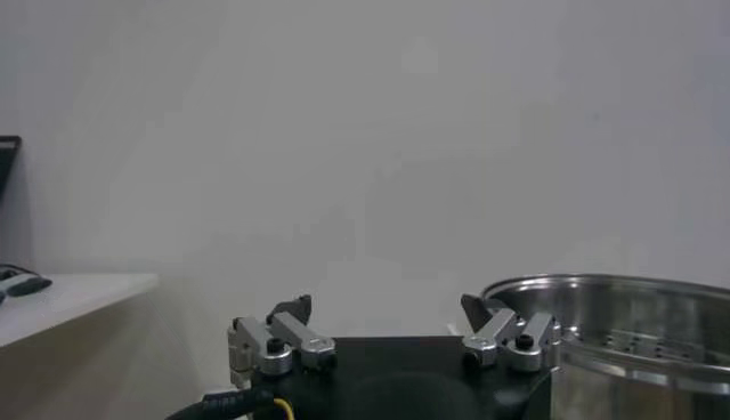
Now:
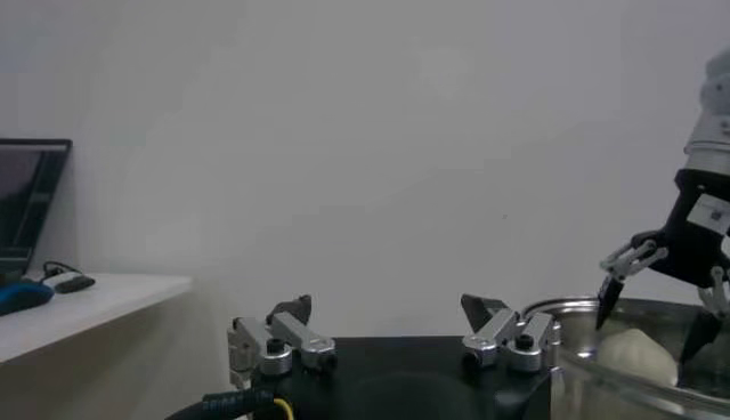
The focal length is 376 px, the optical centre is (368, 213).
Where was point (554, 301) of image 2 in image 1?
[513, 280]
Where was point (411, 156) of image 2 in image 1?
[375, 145]
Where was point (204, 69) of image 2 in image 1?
[160, 59]
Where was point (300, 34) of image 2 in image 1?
[259, 23]
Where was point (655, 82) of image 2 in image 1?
[605, 68]
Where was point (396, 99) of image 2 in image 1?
[358, 88]
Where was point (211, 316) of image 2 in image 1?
[180, 312]
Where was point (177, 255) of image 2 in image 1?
[141, 251]
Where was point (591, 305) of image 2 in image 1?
[547, 282]
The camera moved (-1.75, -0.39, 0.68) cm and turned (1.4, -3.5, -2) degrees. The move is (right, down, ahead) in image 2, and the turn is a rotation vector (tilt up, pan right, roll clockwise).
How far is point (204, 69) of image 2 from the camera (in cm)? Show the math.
Match in image 1: (160, 59)
Lens distortion: small
Without the rotation = (160, 59) rotated by (-1.4, 3.5, 2) degrees = (196, 68)
Shift in x = 196 − 204 = -8 px, too small to triangulate
Depth ≈ 64.6 cm
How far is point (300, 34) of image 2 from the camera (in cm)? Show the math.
Match in image 1: (259, 23)
Lens distortion: small
Without the rotation = (259, 23) rotated by (-1.4, 3.5, 2) degrees = (291, 34)
Shift in x = 291 − 300 = -9 px, too small to triangulate
Depth ≈ 63.7 cm
